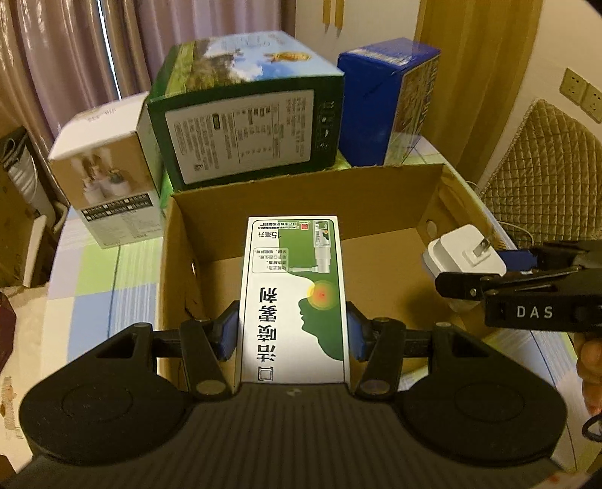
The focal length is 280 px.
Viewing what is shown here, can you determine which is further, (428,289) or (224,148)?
(428,289)

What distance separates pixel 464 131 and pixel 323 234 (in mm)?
793

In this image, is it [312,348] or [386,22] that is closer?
[312,348]

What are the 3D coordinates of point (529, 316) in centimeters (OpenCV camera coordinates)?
(12.0, 4.0, 10.1)

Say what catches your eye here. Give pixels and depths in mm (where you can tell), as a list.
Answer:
- green carton (245, 128): 275 mm
- quilted chair (546, 181)
- medicine box (294, 297): 141 mm

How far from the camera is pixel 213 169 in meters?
0.302

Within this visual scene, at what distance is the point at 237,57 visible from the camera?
0.947 feet

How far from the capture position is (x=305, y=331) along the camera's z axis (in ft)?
0.431

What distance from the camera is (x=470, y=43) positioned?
45.4 cm

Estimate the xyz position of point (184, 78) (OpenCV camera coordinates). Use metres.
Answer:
(-0.117, -0.173, 0.250)

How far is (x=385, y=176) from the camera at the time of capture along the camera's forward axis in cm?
31.4

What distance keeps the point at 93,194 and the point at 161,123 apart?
156mm

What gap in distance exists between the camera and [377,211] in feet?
1.190

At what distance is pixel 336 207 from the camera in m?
0.340

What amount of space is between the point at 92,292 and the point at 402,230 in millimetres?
483

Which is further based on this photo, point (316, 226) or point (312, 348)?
point (316, 226)

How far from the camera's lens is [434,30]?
1.383 ft

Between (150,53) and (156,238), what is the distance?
1039 mm
